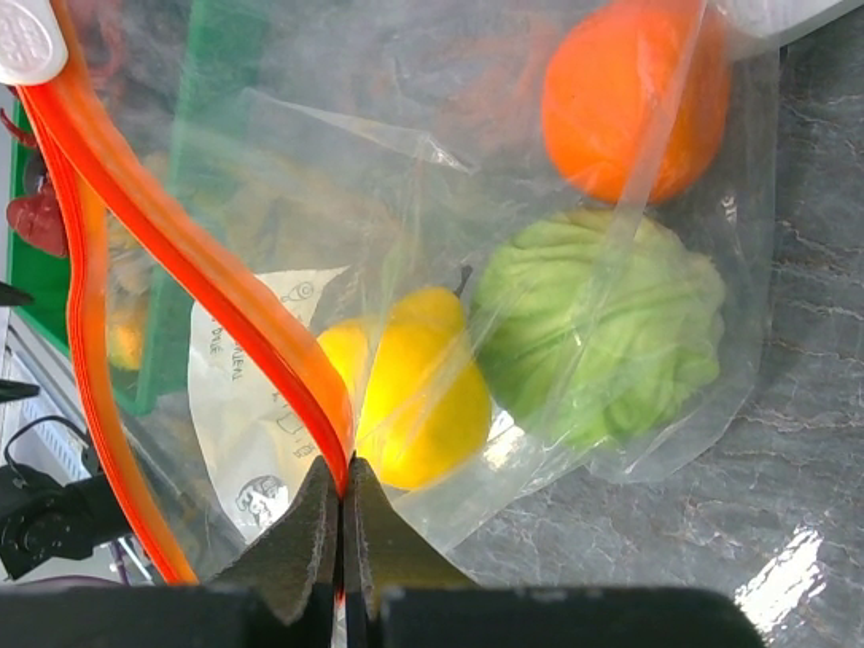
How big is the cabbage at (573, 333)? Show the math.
Physical span ≈ 9.0 cm
Edge pixels: (482, 370), (717, 276)
Apparent span = sqrt((717 - 482)^2 + (370 - 276)^2) = 253 px
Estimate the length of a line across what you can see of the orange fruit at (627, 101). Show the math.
Physical span ≈ 6.1 cm
Edge pixels: (543, 101), (727, 101)
Apparent span = 727 - 543 = 184 px
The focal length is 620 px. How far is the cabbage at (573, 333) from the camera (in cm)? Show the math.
Depth = focal length * physical span / apparent span = 620 * 9.0 / 253 = 22.1 cm
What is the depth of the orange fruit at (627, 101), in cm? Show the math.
Depth = focal length * physical span / apparent span = 620 * 6.1 / 184 = 20.6 cm
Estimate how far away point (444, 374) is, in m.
0.256
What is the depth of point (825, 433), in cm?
25.4
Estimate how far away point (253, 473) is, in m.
0.245
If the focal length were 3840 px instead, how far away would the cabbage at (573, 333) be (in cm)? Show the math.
Depth = focal length * physical span / apparent span = 3840 * 9.0 / 253 = 136.6 cm
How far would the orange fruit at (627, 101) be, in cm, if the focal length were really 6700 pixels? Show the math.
Depth = focal length * physical span / apparent span = 6700 * 6.1 / 184 = 222.1 cm
